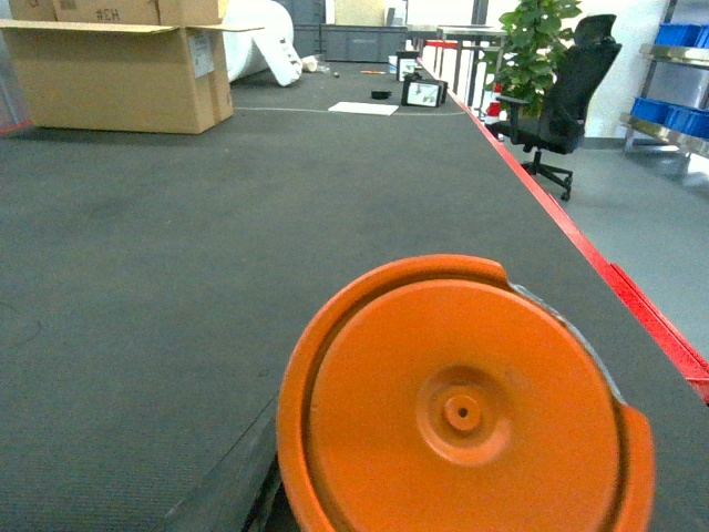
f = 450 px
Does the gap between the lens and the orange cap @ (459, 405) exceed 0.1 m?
No.
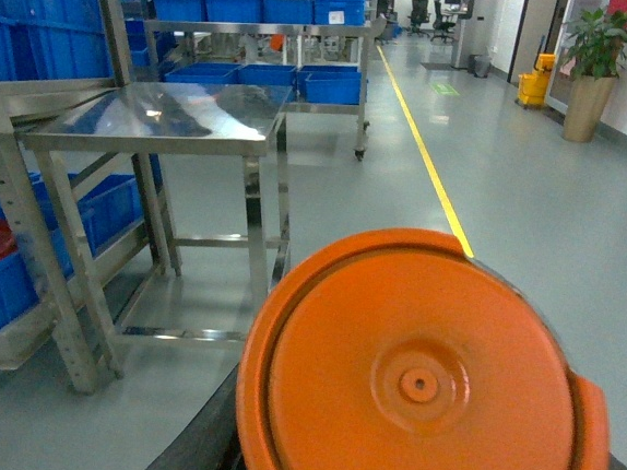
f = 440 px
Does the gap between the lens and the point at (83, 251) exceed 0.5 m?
Yes.
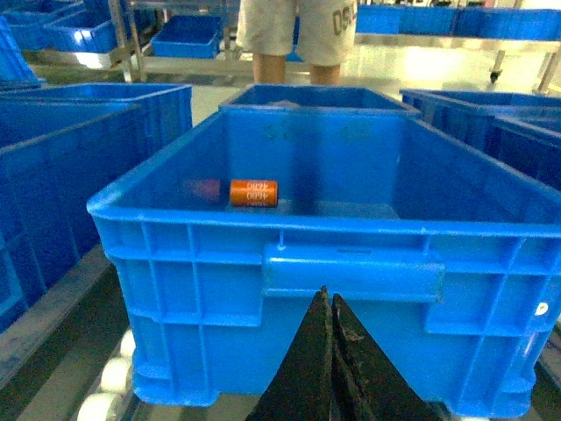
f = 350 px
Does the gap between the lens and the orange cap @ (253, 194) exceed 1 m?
No.
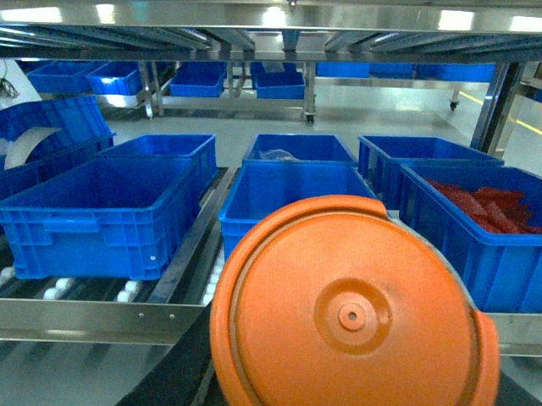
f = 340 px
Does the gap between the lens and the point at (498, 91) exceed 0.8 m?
Yes.
